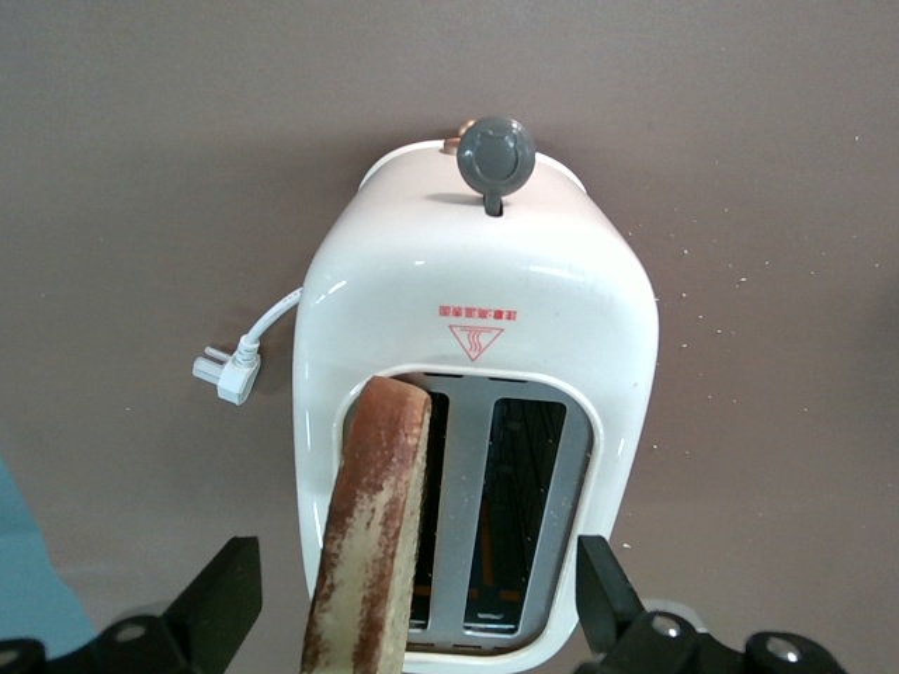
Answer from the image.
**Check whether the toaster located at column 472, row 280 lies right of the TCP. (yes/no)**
yes

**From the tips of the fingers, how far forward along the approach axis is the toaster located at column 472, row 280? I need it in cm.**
Approximately 0.6 cm.

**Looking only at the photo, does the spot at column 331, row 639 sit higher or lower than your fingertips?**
Lower.

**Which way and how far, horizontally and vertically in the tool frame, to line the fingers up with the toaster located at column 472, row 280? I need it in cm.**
1.6 cm right and 8.1 cm up.

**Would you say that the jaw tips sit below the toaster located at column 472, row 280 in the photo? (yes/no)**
Yes.

